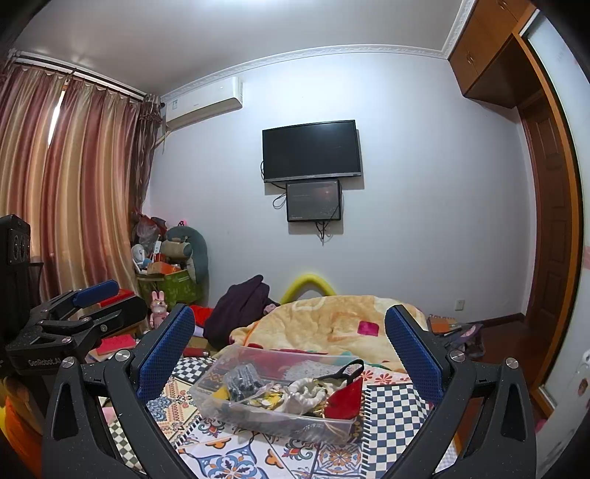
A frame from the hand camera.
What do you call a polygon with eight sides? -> An octagon
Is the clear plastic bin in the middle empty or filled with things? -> Filled
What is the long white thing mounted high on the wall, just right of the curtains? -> An air conditioner
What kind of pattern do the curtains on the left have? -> Vertical stripes
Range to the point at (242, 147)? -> About 180 cm.
